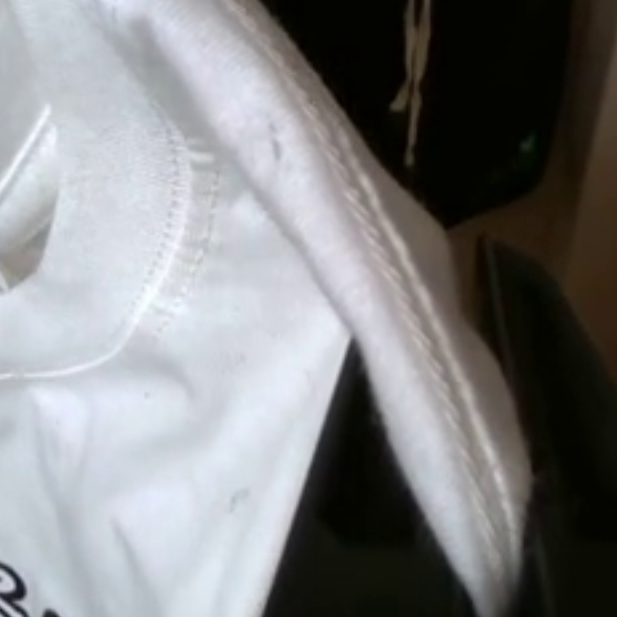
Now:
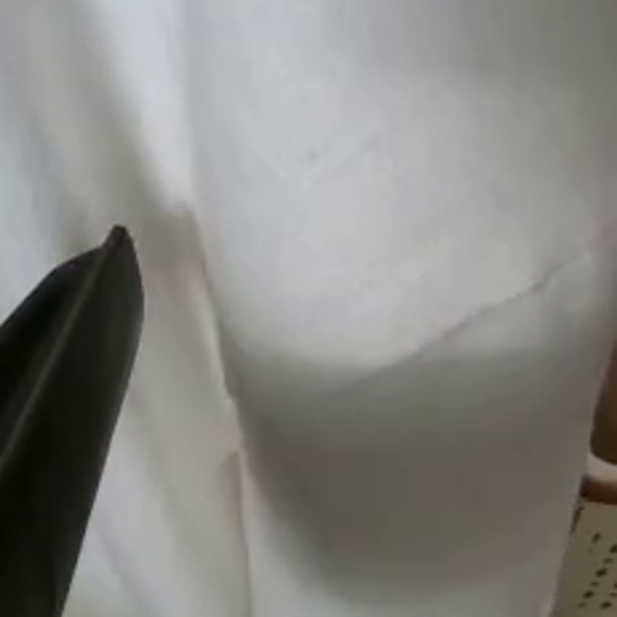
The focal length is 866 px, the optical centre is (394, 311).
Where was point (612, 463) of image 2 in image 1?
out of view
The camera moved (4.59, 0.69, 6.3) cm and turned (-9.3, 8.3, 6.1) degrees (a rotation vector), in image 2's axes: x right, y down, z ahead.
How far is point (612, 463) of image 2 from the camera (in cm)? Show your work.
In image 1: out of view, so can't triangulate
Depth ≈ 123.2 cm
